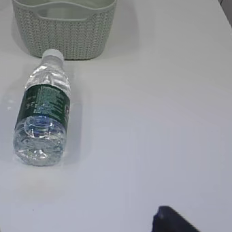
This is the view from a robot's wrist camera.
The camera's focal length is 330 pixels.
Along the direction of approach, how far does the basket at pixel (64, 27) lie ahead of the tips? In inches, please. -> Still 15.5 inches.
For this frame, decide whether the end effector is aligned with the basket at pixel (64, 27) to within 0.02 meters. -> No
